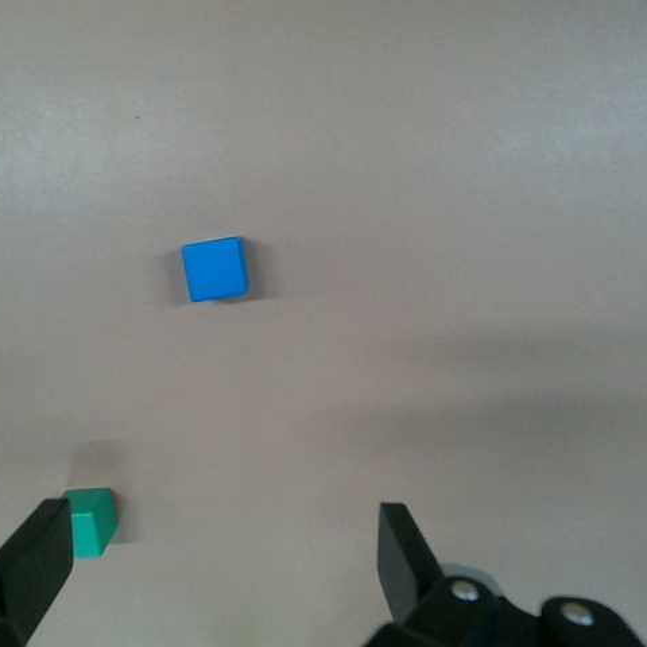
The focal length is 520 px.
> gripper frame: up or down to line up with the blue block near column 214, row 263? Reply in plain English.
It's up in the gripper's frame.
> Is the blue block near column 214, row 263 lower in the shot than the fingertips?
No.
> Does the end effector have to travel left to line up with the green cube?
Yes
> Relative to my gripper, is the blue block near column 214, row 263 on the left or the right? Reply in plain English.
Confirmed: left.
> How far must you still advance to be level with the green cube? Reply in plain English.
That'd be 34.0 cm.
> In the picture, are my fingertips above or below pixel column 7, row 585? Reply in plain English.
In the picture, the fingertips are above pixel column 7, row 585.
